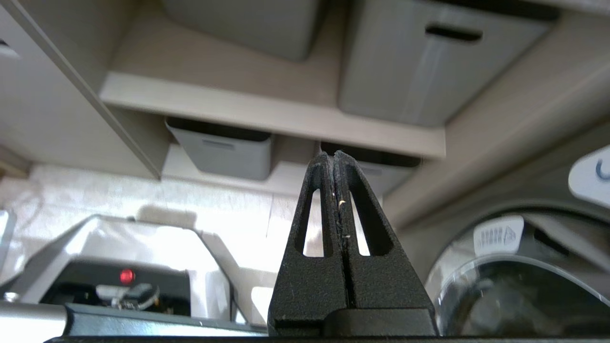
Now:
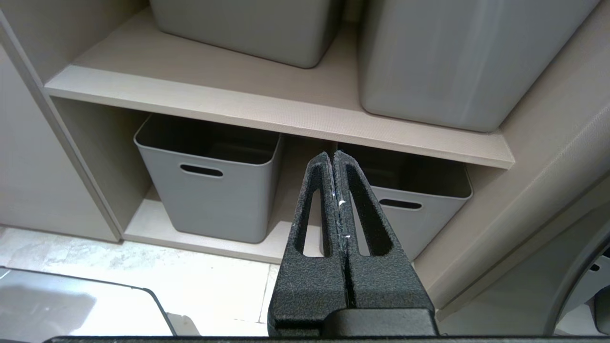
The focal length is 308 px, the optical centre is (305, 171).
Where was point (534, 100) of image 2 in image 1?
[466, 114]
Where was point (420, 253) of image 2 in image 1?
[387, 191]
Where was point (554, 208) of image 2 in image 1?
[466, 189]
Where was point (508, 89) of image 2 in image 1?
[446, 108]
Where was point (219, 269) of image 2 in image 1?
[235, 200]
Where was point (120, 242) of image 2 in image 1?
[158, 179]
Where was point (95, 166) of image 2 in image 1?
[137, 137]
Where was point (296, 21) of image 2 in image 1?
[287, 31]
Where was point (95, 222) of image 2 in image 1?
[140, 169]
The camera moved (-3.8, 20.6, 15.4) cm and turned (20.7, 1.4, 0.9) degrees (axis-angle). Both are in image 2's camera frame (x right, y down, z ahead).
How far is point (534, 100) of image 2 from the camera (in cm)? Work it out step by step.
In image 1: (466, 114)
Lens distortion: small
With the camera's turn undone = (466, 114) rotated by (-20.7, -1.4, -0.9) degrees = (456, 224)
Disparity in y = 224 - 100 = 124 px
Pixels from centre = 224 - 171 = 53 px
Depth = (focal length * move down - pixels from centre * move ahead) / disparity = (308 * 20.6 - 53 * 15.4) / 124 = (6344.8 - 816.2) / 124 = 5528.6 / 124 = 44.6 cm
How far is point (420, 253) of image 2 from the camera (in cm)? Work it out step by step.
In image 1: (387, 191)
Lens distortion: small
With the camera's turn undone = (387, 191) rotated by (-20.7, -1.4, -0.9) degrees = (388, 309)
Disparity in y = 309 - 253 = 56 px
Pixels from centre = 309 - 171 = 138 px
Depth = (focal length * move down - pixels from centre * move ahead) / disparity = (308 * 20.6 - 138 * 15.4) / 56 = (6344.8 - 2125.2) / 56 = 4219.6 / 56 = 75.4 cm
